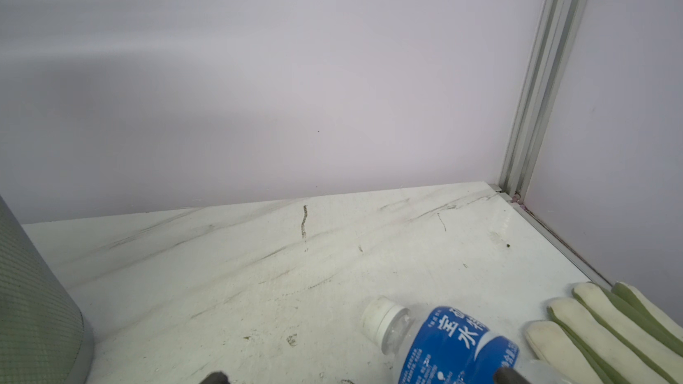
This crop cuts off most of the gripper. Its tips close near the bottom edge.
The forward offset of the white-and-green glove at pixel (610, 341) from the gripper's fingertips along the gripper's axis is 0.080 m.
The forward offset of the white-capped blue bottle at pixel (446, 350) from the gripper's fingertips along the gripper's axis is 0.042 m.
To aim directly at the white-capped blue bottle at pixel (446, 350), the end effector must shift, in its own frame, down.
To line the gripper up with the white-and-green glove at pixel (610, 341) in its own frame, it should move 0.184 m right and 0.074 m down.
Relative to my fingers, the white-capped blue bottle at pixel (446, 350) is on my right.
